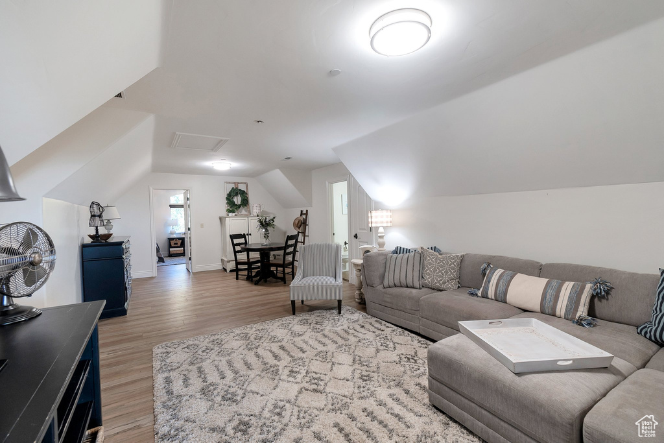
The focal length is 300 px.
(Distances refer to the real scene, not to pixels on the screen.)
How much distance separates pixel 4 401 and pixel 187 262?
24.7 ft

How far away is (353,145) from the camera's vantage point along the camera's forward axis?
4281mm

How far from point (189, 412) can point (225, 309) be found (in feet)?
7.71

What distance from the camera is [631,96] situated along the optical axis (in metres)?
1.98

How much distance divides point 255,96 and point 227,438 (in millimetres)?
2603

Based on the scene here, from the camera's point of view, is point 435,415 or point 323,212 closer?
point 435,415

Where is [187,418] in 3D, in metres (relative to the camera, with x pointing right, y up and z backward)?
(-0.95, -1.28, -1.94)

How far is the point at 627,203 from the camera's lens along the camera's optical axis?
8.04 feet

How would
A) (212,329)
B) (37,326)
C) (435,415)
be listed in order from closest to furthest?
(37,326), (435,415), (212,329)

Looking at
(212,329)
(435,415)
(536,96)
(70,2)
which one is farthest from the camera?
(212,329)

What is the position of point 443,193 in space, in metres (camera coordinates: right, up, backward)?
(1.47, 0.37, -3.93)

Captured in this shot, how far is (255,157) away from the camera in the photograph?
213 inches

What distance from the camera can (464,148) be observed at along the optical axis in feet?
10.3

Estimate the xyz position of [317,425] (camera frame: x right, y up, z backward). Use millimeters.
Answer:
(-90, -1266, -1839)

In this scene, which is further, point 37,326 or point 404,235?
point 404,235

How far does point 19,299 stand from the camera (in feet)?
7.31

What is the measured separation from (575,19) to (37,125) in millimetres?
2996

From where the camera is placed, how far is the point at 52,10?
108 centimetres

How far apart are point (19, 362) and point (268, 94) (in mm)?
2363

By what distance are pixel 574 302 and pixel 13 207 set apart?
14.0 ft

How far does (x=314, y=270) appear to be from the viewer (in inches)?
169

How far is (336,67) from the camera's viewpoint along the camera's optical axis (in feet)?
7.18
